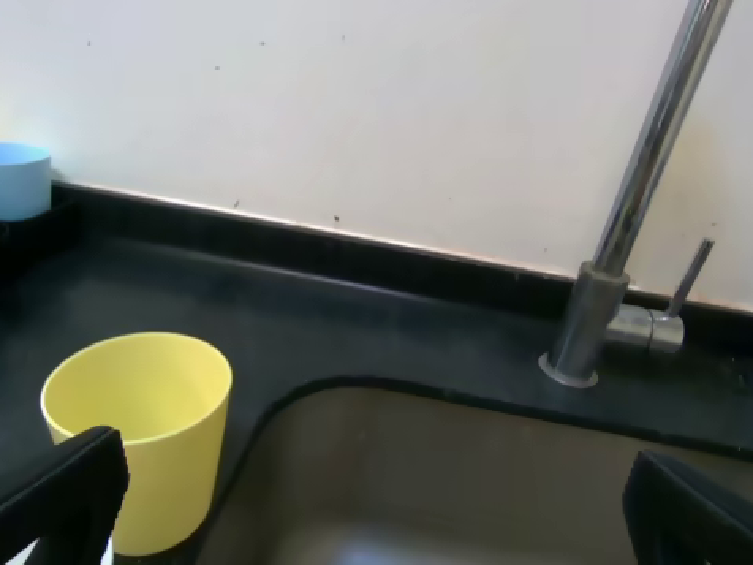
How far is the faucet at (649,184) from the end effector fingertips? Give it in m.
About 0.335 m from the faucet at (649,184).
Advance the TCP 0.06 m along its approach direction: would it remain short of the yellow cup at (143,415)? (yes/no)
yes
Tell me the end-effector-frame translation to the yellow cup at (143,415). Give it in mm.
Shift 123 mm left, 109 mm down and 131 mm forward.
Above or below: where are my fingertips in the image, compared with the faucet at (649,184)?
In the image, the fingertips are below the faucet at (649,184).
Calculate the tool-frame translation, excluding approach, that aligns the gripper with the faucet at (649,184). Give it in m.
To line the gripper up with the faucet at (649,184) in its own frame, it should move 0.183 m right and 0.031 m down.
